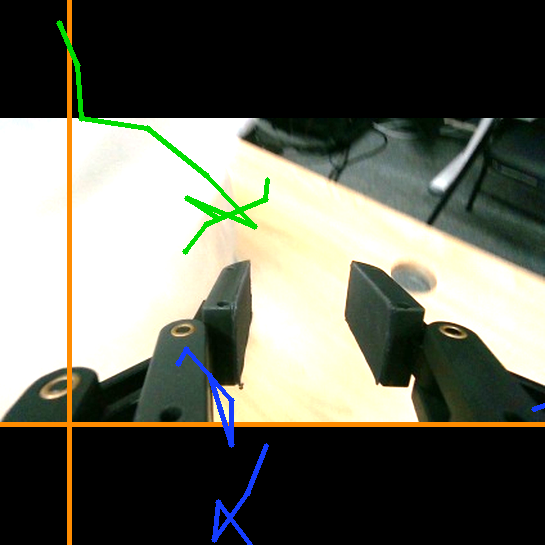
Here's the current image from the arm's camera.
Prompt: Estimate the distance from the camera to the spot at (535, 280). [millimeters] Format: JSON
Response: {"answer_mm": 303}

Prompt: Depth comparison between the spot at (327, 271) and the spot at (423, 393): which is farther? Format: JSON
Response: {"answer": "spot at (327, 271)"}

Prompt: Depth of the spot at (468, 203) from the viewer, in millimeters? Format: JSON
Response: {"answer_mm": 1180}

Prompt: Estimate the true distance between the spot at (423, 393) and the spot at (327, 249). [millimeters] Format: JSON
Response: {"answer_mm": 279}

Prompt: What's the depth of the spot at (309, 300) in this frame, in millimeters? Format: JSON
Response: {"answer_mm": 300}

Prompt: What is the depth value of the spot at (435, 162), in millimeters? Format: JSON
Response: {"answer_mm": 1451}

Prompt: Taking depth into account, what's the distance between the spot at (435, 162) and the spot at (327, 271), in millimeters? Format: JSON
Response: {"answer_mm": 1496}

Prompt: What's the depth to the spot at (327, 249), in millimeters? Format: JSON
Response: {"answer_mm": 341}

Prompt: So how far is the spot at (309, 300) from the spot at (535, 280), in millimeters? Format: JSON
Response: {"answer_mm": 249}

